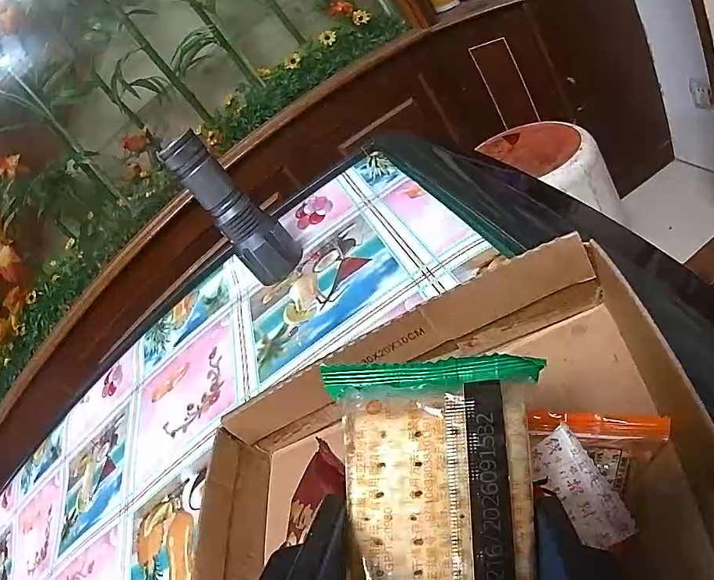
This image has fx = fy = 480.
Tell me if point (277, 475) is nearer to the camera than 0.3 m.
Yes.
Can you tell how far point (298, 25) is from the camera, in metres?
1.134 m.
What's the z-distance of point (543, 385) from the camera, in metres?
0.182 m.
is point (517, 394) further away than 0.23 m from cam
No.
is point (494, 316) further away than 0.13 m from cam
Yes.
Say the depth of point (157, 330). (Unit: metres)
0.504 m.
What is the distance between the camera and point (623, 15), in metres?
1.070 m.
